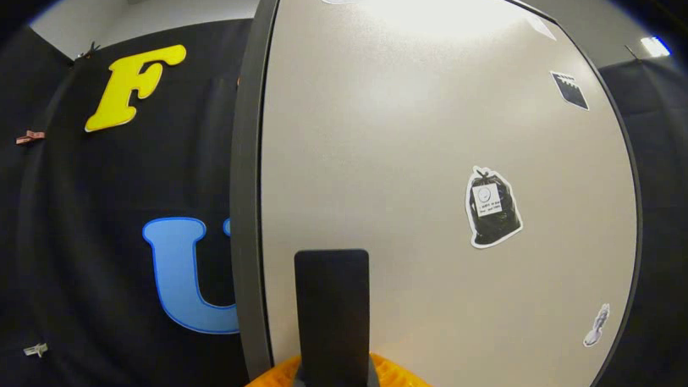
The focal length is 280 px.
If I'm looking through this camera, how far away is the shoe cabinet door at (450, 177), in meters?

0.149 meters.

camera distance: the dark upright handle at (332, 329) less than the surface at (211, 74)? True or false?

True.

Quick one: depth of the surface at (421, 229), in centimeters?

14.3 centimeters.

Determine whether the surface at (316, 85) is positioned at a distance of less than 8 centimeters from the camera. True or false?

False.

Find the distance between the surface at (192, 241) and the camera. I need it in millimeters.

504 millimeters.

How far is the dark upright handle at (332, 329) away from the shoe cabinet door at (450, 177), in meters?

0.110 meters.

